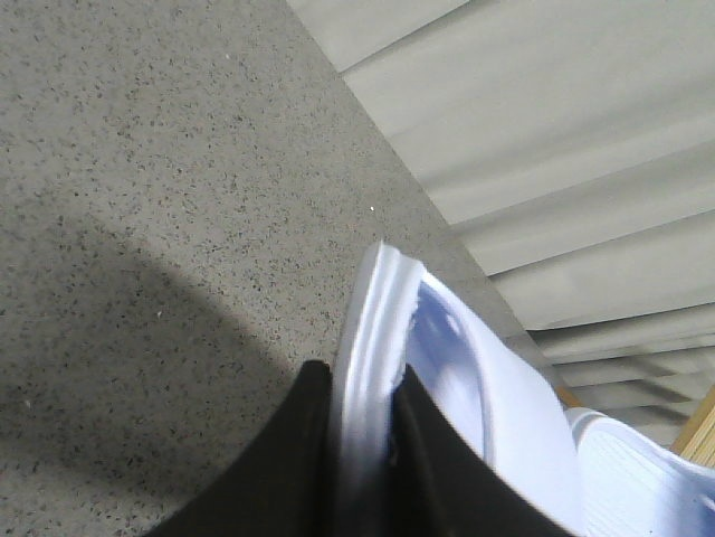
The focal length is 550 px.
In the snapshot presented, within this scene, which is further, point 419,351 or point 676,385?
point 676,385

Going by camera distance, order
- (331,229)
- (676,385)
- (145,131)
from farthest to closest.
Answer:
1. (676,385)
2. (331,229)
3. (145,131)

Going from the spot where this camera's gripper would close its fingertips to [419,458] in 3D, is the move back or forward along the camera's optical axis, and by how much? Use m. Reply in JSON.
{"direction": "back", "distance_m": 0.037}

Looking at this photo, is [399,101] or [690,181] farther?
[690,181]

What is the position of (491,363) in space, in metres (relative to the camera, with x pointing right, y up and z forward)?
(0.033, -0.029, 0.138)

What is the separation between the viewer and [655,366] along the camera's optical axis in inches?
39.16

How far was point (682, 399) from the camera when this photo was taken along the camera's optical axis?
1.061 m

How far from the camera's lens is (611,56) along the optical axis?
0.524 metres

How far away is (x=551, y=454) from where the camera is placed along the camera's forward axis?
0.462 ft

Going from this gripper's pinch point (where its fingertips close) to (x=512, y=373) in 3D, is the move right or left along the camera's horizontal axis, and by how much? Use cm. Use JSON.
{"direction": "right", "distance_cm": 4.0}

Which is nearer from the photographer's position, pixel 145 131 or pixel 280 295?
pixel 145 131

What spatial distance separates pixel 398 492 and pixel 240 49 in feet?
1.228

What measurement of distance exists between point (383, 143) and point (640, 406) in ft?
2.821

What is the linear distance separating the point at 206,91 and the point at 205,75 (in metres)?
0.011

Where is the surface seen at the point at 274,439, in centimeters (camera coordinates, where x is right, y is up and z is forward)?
(-1.3, -2.9, 8.2)

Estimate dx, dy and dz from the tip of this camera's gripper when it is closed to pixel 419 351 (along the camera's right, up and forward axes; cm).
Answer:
(1.8, 0.2, 4.5)

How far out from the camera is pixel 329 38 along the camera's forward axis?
1.670ft

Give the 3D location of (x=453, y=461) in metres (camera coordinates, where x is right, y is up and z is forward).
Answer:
(0.013, -0.030, 0.079)

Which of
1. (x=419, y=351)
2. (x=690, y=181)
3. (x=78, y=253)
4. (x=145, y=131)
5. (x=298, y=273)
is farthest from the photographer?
(x=690, y=181)

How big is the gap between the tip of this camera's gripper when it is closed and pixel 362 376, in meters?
0.025

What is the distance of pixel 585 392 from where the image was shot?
1.096m

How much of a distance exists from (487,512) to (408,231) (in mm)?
521

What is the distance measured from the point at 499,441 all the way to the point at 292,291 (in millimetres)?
274

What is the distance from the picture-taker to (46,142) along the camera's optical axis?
25.4cm

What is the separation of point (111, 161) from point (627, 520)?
27.8cm

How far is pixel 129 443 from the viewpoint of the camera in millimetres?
253

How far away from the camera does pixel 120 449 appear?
24.8 centimetres
